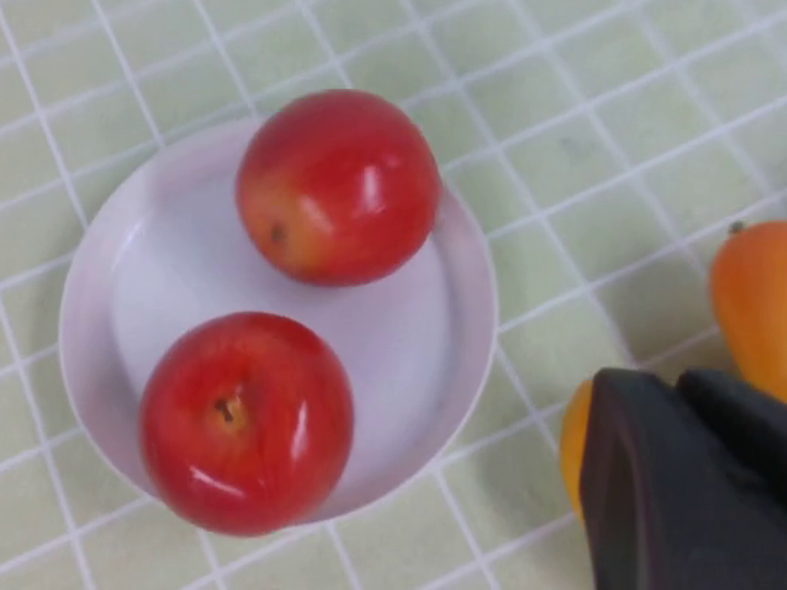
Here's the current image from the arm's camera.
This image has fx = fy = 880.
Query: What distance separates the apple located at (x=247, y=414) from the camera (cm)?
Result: Roughly 30.1 centimetres from the viewpoint.
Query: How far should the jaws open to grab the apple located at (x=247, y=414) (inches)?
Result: It's about 3.0 inches across.
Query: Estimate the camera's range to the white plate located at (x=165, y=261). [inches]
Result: About 15.8 inches.
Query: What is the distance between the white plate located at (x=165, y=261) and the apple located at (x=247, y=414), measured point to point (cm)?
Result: Around 12.2 centimetres.
